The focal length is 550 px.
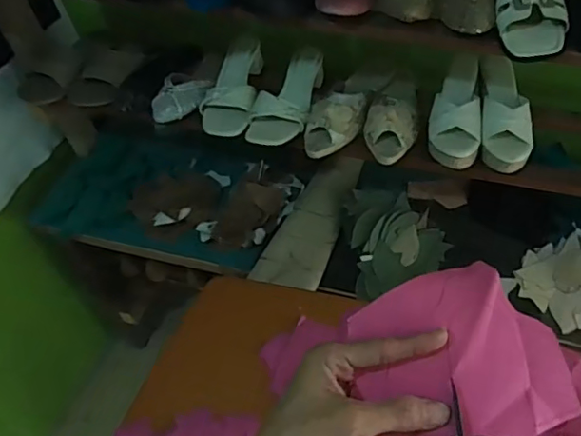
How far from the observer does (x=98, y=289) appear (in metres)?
1.41

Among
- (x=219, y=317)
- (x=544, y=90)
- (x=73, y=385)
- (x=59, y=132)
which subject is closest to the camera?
(x=219, y=317)

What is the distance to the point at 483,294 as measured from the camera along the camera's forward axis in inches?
16.20

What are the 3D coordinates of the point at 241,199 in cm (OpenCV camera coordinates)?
(-9.1, -3.8, 110.5)

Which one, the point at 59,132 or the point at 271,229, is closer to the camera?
the point at 271,229

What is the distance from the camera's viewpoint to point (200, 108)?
0.98 metres

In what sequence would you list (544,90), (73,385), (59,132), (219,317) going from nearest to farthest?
(219,317) → (544,90) → (59,132) → (73,385)

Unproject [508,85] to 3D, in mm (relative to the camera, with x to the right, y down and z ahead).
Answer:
(362, -221, 873)

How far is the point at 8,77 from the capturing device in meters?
1.16

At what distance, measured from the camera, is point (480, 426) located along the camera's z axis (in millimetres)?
365

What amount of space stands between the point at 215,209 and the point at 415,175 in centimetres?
43.1

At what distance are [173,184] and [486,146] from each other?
26.15 inches

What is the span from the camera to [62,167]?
1312 mm

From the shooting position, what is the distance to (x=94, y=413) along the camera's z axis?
64.77 inches

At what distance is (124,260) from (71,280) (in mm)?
151

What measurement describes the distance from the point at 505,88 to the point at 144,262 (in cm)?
85.5

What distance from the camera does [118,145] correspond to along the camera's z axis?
50.86 inches

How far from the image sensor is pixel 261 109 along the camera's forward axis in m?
0.94

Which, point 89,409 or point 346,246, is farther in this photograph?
point 89,409

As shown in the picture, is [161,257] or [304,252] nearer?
[304,252]

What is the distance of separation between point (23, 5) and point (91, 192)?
0.37m

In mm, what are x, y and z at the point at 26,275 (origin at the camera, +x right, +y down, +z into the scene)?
(-579, 125, 1341)

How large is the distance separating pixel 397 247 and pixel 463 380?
2.149 feet
